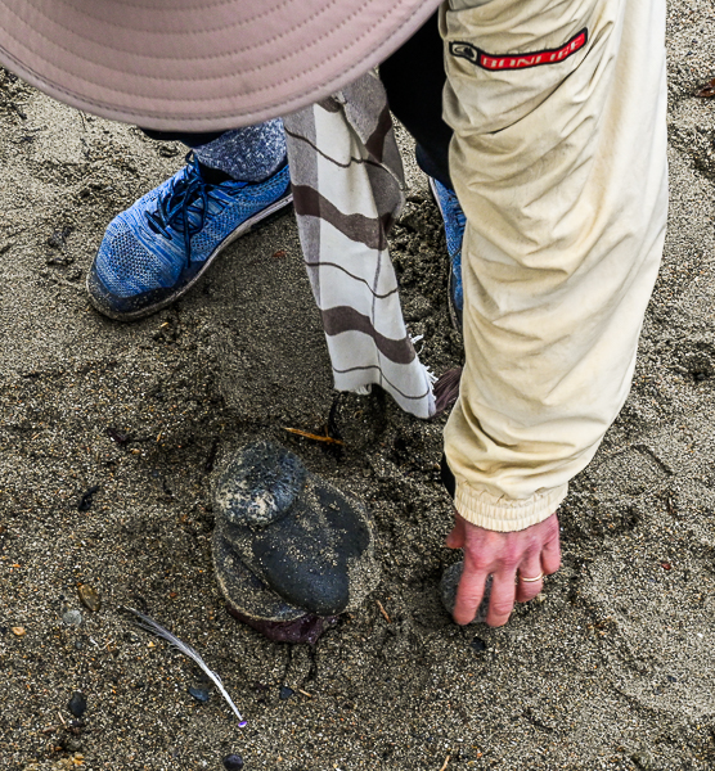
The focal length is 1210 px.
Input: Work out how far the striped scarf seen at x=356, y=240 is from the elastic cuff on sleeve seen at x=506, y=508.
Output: 1.0 feet
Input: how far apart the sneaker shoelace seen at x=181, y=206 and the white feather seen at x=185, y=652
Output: 1.8 feet
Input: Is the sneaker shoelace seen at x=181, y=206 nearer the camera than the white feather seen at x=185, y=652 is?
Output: nope
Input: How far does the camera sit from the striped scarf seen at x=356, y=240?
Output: 3.8 feet
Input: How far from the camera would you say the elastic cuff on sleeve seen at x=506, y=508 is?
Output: 3.3 feet
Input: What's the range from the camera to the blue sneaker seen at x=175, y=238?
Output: 4.7 feet
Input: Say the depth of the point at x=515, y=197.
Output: 2.9 feet
